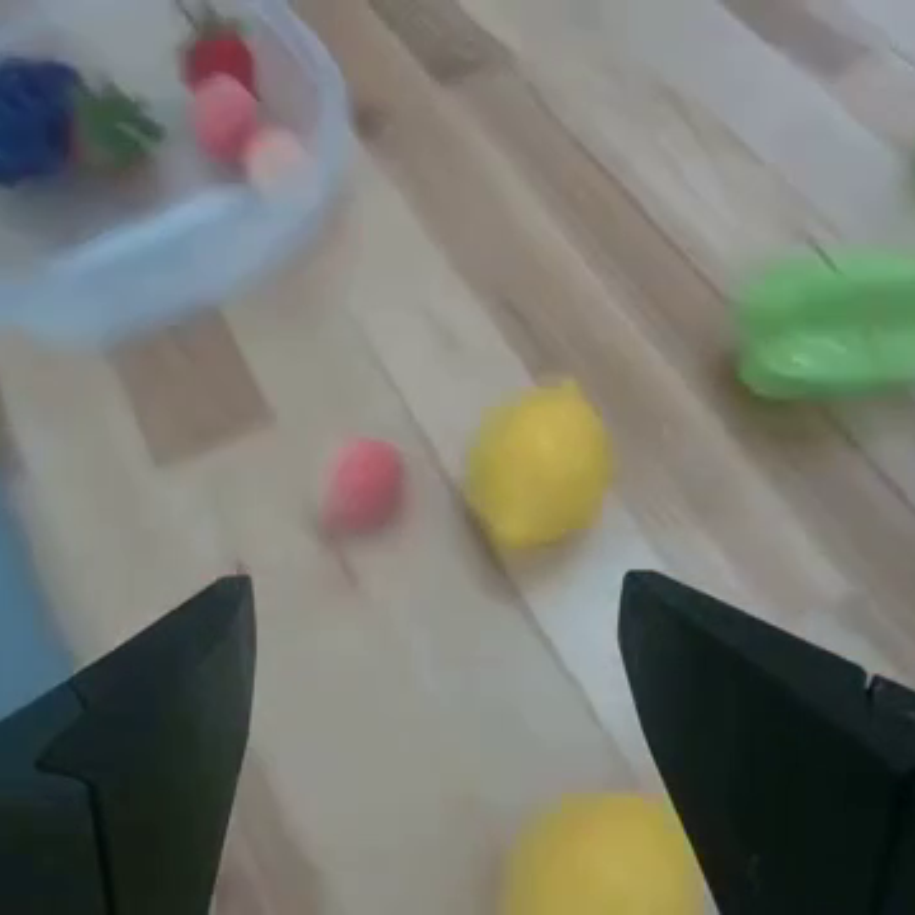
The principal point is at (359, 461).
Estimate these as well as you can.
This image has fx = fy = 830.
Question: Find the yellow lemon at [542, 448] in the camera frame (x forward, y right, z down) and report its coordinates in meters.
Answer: [0.241, 0.052, -0.004]

